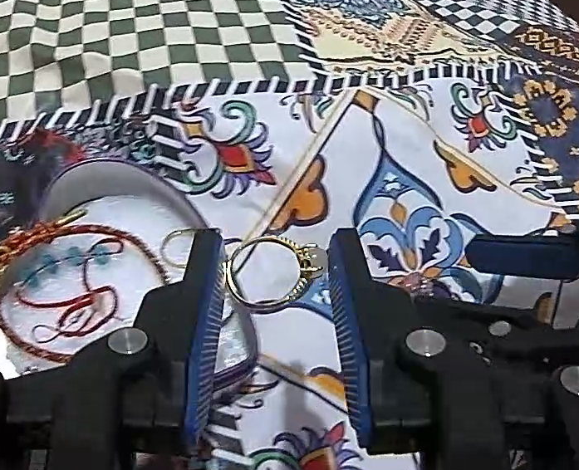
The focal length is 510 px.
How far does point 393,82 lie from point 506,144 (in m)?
0.074

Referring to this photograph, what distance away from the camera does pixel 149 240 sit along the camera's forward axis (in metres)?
0.188

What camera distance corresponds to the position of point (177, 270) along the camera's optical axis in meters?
0.185

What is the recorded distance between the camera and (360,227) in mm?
230

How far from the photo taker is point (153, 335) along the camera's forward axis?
0.284 feet

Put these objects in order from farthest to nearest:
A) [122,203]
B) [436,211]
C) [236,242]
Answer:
[436,211] → [236,242] → [122,203]

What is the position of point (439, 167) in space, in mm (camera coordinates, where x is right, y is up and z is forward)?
(75, 32, 249)

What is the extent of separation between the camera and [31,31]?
230mm

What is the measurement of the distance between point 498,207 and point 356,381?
0.659 ft

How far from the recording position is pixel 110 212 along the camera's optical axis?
188 millimetres

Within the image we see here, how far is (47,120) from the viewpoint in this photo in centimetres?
22.2

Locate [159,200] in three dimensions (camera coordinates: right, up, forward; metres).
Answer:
(-0.050, 0.012, 0.194)

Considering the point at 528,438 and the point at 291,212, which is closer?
the point at 528,438

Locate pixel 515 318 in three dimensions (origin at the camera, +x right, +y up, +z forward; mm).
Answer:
(74, -31, 156)

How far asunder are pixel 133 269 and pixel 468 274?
15.4 cm

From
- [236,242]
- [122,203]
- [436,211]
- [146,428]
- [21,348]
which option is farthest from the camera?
[436,211]

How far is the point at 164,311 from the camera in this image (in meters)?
0.093

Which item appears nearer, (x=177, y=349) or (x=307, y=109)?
(x=177, y=349)

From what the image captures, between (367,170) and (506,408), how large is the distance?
6.79 inches

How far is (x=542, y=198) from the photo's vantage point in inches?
10.12

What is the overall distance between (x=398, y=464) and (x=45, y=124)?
0.215 meters

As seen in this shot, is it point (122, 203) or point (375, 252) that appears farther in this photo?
point (375, 252)

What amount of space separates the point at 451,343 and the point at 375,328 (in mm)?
14
